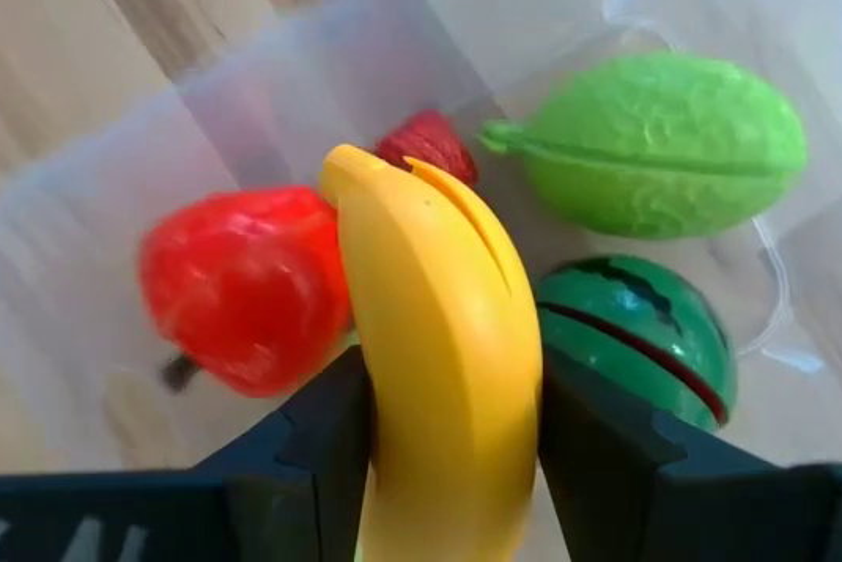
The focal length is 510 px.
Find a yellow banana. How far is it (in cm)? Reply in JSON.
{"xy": [444, 310], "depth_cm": 7.9}
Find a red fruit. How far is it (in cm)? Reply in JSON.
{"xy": [243, 287], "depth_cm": 12.2}
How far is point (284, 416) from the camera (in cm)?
7.4
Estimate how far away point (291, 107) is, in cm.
17.5
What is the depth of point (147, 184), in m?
0.181
